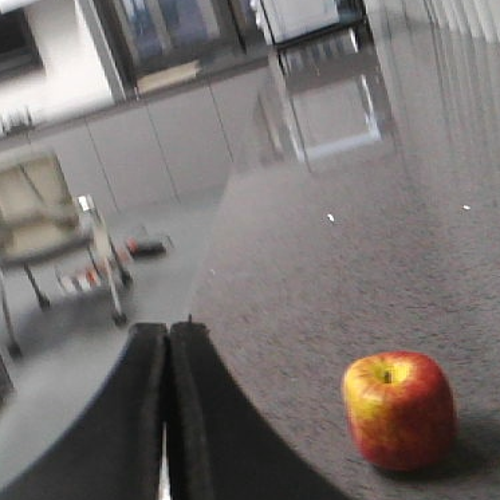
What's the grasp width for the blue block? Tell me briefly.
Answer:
This photo doesn't show any blue block.
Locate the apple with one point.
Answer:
398,409
